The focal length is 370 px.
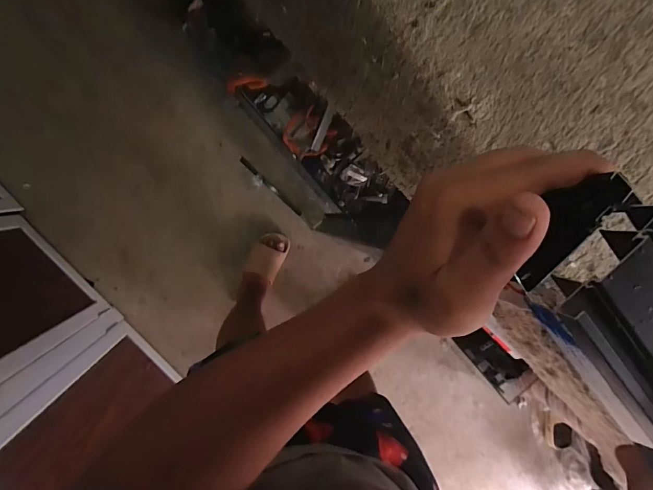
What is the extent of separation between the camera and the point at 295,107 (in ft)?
3.289

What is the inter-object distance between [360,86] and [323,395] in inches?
17.31

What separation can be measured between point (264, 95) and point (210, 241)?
0.465 metres

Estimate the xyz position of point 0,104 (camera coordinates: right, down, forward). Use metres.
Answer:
(-0.945, -0.408, 1.068)

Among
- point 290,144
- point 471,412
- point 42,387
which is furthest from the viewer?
point 471,412

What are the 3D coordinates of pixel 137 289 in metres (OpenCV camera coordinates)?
(-0.587, 0.139, 1.153)

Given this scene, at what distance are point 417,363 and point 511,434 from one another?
0.468m

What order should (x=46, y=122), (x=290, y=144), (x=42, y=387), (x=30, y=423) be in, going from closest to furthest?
(x=30, y=423) → (x=42, y=387) → (x=290, y=144) → (x=46, y=122)

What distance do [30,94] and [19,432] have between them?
93.6cm

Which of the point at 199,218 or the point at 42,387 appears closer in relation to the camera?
the point at 42,387

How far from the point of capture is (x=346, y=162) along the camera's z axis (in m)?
1.047

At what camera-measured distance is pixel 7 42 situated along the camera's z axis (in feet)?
3.372

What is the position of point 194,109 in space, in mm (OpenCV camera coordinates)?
(-401, -410, 1122)

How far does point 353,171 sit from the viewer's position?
3.487 ft

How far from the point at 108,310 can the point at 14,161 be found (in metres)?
0.530

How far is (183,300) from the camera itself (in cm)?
115.3

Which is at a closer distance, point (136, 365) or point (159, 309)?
point (136, 365)

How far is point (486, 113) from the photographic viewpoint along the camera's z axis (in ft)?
1.329

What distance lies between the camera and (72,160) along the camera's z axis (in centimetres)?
119.1

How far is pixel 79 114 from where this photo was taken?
109.4 cm

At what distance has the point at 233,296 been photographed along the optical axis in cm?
115.1

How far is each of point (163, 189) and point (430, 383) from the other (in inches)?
42.68

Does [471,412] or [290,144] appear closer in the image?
[290,144]
